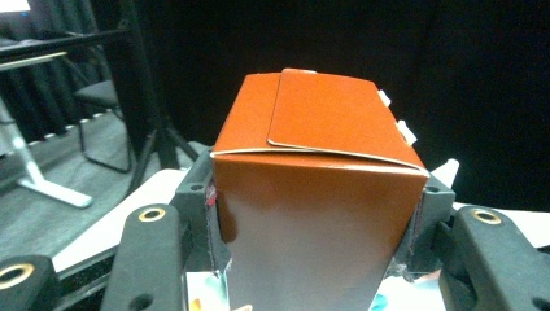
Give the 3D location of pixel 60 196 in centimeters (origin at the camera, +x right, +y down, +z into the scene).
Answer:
(-109.3, 20.6, 142.2)

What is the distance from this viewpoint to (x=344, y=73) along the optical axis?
1.064 metres

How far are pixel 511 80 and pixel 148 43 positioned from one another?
1.394m

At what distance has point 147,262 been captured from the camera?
0.056 meters

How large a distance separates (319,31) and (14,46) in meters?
1.063

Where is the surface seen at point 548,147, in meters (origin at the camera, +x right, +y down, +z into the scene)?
(0.918, -0.030, 0.942)

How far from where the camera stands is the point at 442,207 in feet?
0.252

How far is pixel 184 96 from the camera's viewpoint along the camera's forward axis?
55.10 inches

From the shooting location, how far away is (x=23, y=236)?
1.245m

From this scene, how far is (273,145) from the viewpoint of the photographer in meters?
0.075

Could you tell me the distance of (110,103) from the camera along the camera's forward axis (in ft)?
4.764

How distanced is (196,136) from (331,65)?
81.7 centimetres

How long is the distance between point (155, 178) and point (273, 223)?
598mm

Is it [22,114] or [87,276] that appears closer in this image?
[87,276]

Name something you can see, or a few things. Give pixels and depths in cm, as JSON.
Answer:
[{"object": "carton", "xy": [318, 195], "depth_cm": 7.6}]

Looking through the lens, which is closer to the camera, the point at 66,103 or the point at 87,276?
the point at 87,276

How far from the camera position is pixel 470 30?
86.3 cm

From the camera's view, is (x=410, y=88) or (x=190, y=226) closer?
(x=190, y=226)
